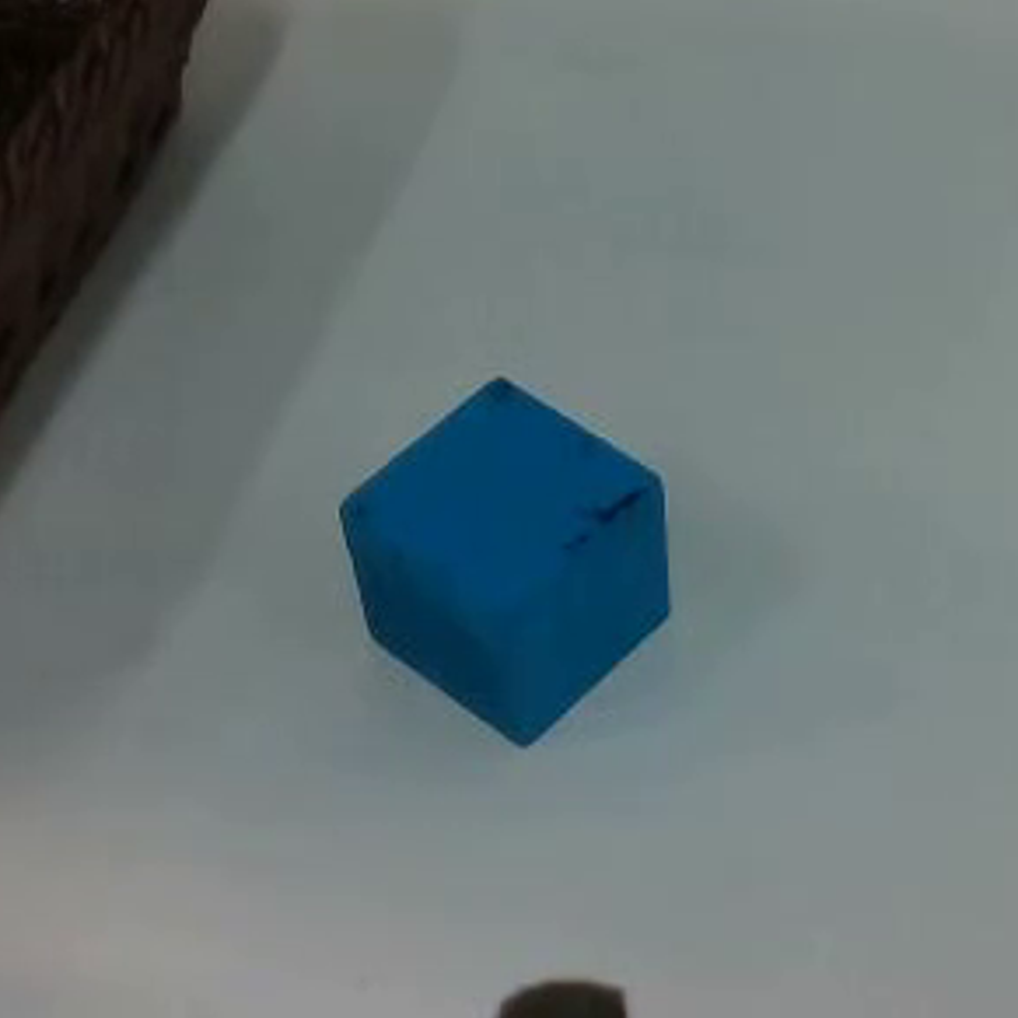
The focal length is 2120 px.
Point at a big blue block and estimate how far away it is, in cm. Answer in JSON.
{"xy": [509, 554], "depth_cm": 43.8}
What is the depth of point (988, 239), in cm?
57.2
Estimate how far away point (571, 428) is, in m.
0.459
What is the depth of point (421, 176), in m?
0.593
